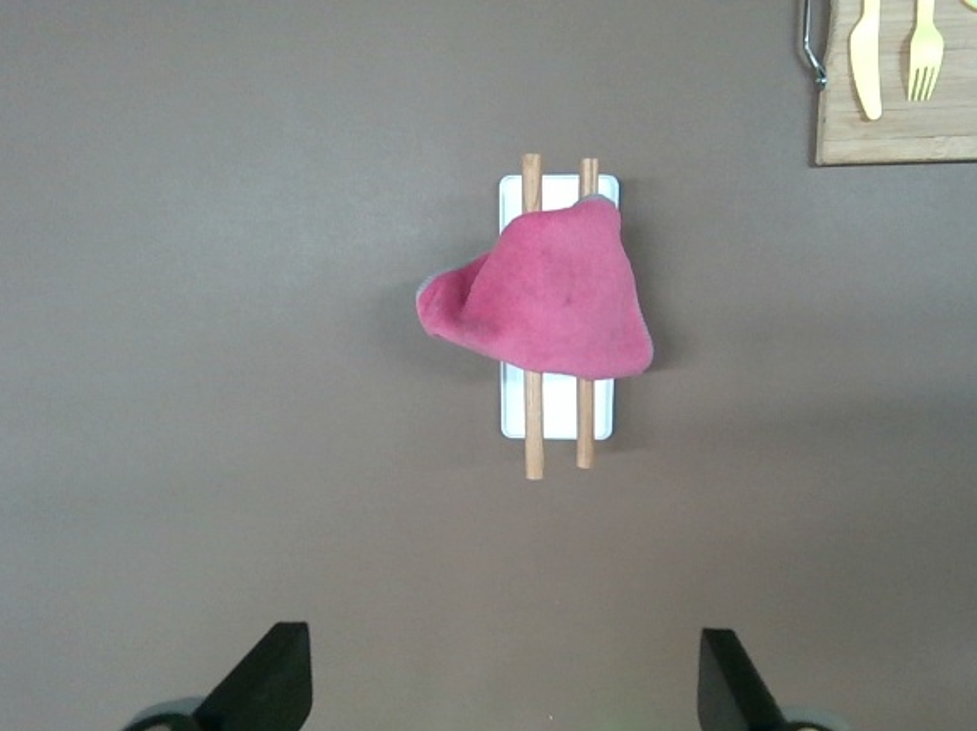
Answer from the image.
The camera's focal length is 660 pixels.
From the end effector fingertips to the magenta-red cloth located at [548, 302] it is 34.6 cm.
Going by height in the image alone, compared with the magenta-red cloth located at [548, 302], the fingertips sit lower.
